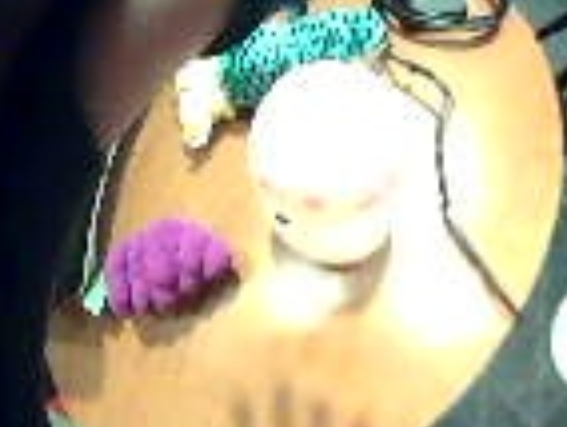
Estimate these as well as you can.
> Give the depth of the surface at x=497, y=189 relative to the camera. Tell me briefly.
From the viewpoint of this photo, the surface at x=497, y=189 is 25.4 cm away.
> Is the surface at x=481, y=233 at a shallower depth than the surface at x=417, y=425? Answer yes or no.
no
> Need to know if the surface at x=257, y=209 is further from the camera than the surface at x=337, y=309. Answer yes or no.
yes
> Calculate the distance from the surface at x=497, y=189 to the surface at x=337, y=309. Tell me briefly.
Measured in 3D, the distance from the surface at x=497, y=189 to the surface at x=337, y=309 is 17.9 cm.
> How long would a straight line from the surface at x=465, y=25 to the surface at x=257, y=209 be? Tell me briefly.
Going straight from the surface at x=465, y=25 to the surface at x=257, y=209 covers 28.6 cm.
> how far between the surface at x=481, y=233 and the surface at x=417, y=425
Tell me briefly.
The straight-line distance between the surface at x=481, y=233 and the surface at x=417, y=425 is 17.6 cm.
